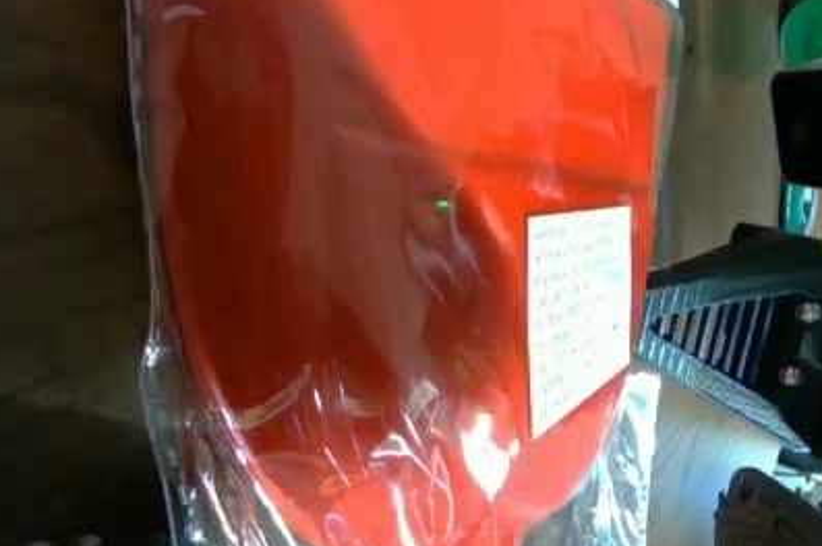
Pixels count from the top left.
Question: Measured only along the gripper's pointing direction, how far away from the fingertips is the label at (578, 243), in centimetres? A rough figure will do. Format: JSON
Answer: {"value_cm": 5}

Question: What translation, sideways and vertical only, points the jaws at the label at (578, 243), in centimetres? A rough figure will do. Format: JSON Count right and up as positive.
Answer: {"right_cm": 2, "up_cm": 2}

